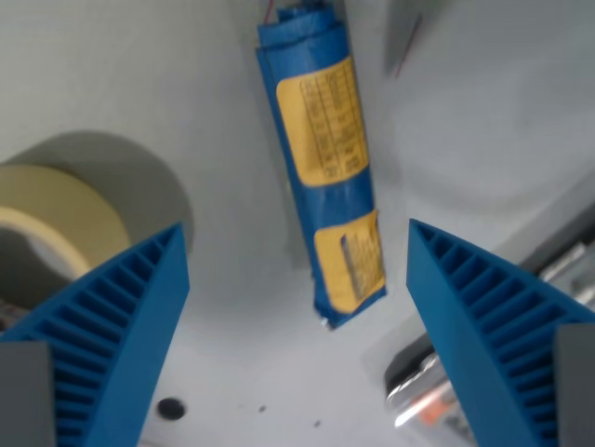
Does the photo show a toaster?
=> nope
